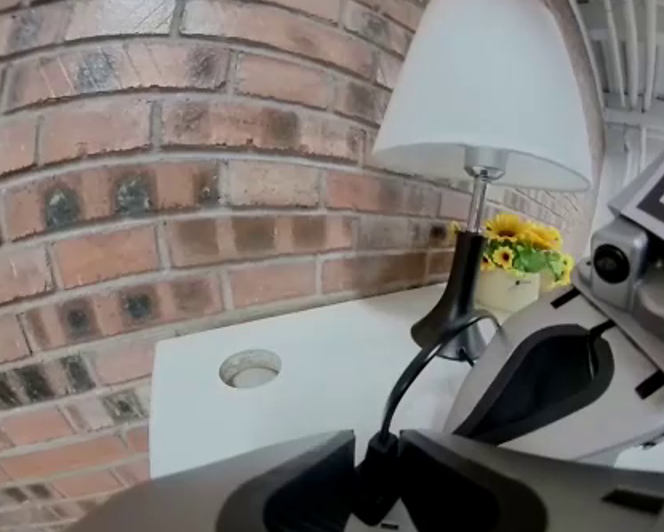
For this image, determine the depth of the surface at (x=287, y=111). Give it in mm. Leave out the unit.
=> 262
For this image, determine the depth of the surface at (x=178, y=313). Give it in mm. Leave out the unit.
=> 254
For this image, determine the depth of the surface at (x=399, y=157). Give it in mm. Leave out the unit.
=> 224
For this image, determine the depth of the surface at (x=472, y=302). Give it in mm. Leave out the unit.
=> 242
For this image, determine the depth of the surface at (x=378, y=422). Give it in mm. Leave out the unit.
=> 150
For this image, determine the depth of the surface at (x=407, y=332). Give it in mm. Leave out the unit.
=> 283
